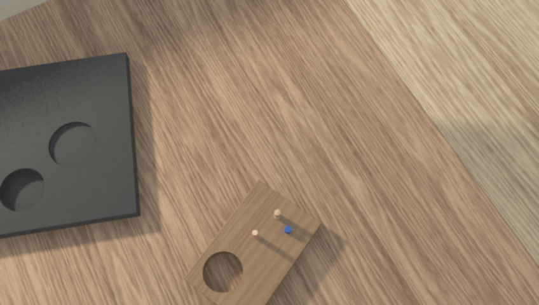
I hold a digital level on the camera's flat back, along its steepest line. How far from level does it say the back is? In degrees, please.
21
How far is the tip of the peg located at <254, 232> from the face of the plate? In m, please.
0.017
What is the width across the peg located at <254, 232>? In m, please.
0.005
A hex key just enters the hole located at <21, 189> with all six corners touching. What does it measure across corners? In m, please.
0.045
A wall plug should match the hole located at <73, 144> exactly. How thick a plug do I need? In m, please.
0.050
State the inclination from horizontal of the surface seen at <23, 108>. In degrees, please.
0
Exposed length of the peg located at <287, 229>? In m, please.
0.007
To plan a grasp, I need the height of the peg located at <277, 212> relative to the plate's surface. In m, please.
0.016
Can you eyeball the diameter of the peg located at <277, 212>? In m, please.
0.006
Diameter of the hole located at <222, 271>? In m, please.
0.038
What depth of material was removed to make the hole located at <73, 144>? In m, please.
0.004
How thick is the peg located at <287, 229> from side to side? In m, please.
0.007
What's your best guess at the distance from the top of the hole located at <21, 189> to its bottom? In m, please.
0.009
